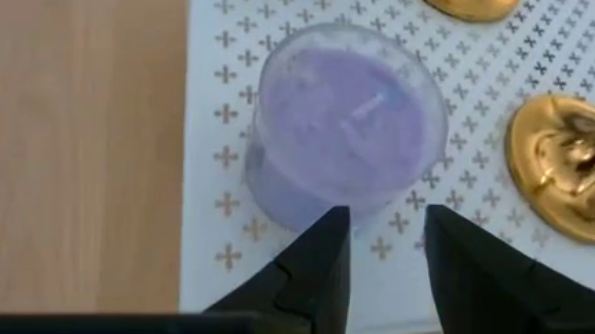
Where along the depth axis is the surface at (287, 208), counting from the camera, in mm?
126 mm.
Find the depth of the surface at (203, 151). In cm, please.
14.6 cm.
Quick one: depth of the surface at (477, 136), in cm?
17.1 cm.
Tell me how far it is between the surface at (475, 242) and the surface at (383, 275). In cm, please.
6.3 cm.
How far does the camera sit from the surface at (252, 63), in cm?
16.4 cm.
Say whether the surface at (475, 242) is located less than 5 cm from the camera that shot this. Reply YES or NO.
NO.
